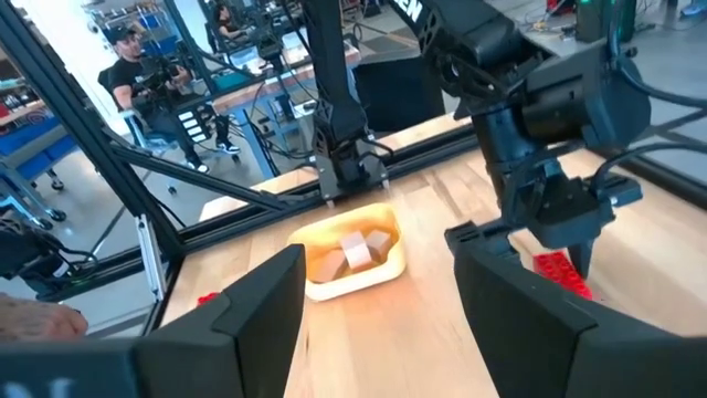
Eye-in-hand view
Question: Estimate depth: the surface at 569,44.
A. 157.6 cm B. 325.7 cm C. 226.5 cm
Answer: B. 325.7 cm

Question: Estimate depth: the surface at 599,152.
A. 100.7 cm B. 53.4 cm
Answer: B. 53.4 cm

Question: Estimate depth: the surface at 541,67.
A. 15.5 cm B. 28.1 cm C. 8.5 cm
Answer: B. 28.1 cm

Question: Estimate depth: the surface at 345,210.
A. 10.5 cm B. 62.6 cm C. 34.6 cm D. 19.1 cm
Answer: B. 62.6 cm

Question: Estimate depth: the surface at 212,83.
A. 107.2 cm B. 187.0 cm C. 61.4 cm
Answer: B. 187.0 cm

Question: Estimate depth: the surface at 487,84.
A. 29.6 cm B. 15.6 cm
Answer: A. 29.6 cm

